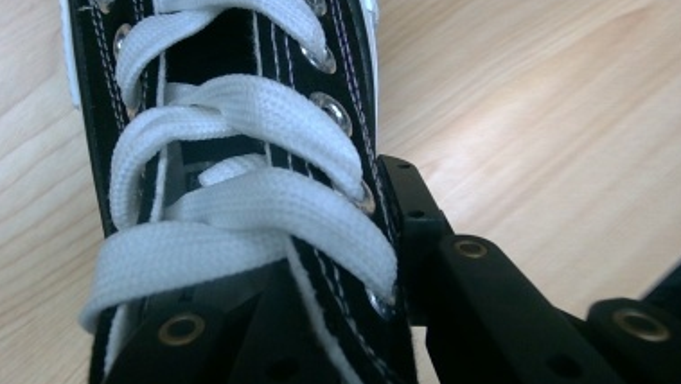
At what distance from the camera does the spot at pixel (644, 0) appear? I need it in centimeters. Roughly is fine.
Close to 20 cm.

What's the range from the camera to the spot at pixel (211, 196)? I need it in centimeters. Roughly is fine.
The camera is 8 cm from the spot at pixel (211, 196).

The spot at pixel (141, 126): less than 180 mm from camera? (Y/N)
Y.

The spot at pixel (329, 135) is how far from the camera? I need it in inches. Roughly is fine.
I'd say 3 in.

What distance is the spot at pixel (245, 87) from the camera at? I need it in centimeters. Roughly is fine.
Estimated at 8 cm.

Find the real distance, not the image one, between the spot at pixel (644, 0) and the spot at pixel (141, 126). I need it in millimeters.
About 249 mm, straight-line.

